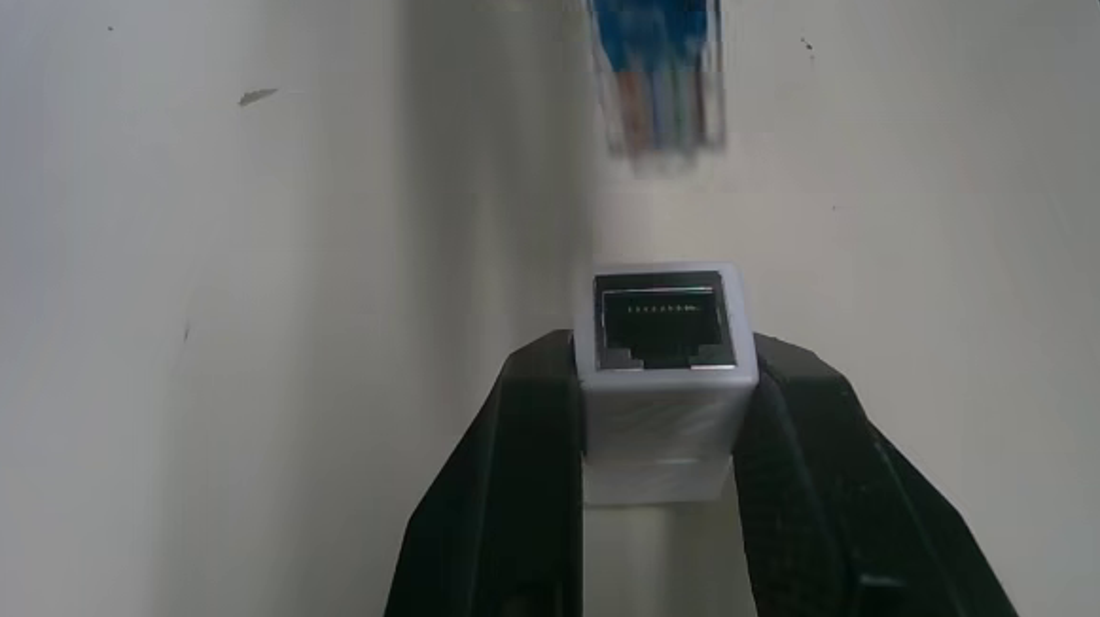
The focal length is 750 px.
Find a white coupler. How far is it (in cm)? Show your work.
Location: (663, 379)
Opposite edges: (582, 386), (758, 376)
Size in the image = √((758 - 582)² + (386 - 376)²) = 176 px
Real size ≈ 1.9 cm
Depth = focal length × real size / size in the image = 750 × 1.9 / 176 = 8.1 cm
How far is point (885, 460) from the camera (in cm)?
6.8
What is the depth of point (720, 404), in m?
0.084
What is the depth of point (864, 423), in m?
0.072
